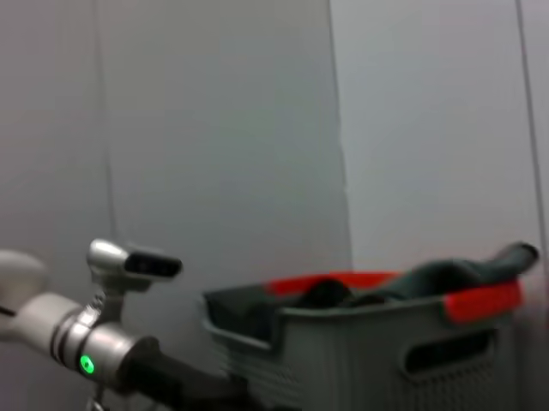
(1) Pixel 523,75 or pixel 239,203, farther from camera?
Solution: Pixel 239,203.
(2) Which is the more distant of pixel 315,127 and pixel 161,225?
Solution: Pixel 315,127.
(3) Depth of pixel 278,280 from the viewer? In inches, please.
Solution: ~32.3 inches.
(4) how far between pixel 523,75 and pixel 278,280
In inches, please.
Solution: ~17.6 inches.
